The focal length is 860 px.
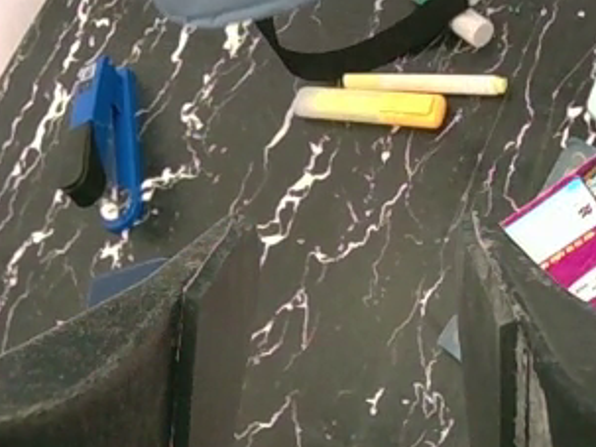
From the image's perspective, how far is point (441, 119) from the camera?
56.1 cm

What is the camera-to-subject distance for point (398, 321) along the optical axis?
0.53m

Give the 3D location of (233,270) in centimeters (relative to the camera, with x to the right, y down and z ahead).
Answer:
(-0.9, 0.7, 13.0)

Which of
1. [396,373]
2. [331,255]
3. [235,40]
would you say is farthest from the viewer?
[235,40]

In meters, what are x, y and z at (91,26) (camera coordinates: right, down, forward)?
(-0.189, -0.183, 0.801)

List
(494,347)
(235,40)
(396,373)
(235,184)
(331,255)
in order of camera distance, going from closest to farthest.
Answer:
(494,347) < (396,373) < (331,255) < (235,184) < (235,40)

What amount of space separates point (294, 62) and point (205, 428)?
56.0 cm

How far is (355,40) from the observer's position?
63.4cm

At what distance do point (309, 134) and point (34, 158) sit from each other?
0.911 feet

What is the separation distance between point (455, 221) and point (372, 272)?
63 mm

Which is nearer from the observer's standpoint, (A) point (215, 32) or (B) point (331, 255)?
(B) point (331, 255)

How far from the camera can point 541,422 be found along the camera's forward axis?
0.07 metres

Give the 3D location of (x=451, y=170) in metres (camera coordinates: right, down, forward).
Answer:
(0.101, -0.035, 0.553)

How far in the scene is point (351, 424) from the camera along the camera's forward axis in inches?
20.71

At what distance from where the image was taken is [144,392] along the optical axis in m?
0.09

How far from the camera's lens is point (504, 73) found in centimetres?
55.8

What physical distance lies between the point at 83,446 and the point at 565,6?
54.6 cm

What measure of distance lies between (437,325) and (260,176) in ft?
0.61

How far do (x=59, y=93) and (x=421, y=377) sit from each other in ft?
1.47

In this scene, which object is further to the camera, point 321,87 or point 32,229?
point 32,229

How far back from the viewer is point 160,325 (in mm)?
96

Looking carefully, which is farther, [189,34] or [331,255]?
[189,34]

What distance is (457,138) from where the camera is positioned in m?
0.56
